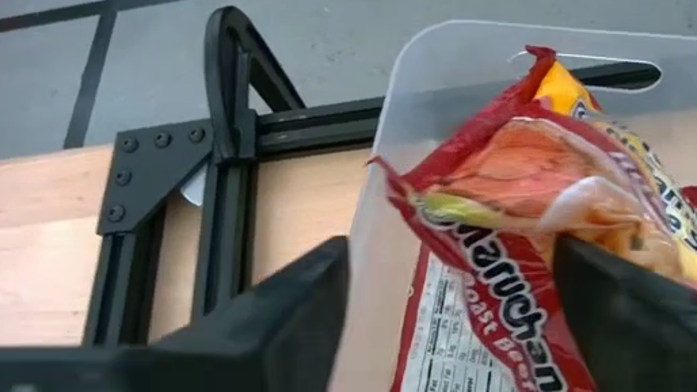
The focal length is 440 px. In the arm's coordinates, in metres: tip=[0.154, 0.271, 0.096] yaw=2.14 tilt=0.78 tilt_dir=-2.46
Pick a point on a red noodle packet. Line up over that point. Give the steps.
Red noodle packet: at (520, 248)
Spot straight below the gripper: (455, 267)
Offset right in the image ≈ 0.017 m
Offset up in the image ≈ 0.004 m
Image right, in the arm's axes = (cos(yaw), sin(yaw)) = (cos(2.14), sin(2.14)) = (-0.539, 0.842)
Image up, in the arm's axes = (-sin(yaw), cos(yaw)) = (-0.842, -0.539)
Move = offset right × image right + offset up × image up = 0.017 × (-0.539, 0.842) + 0.004 × (-0.842, -0.539) = (-0.013, 0.012) m
Target = tip + move = (0.154, 0.271) + (-0.013, 0.012) = (0.141, 0.283) m
Distance to move = √((-0.013)² + 0.012²) = 0.018 m
Lined up before moving (within 0.02 m)? 0.018 < 0.02, so yes
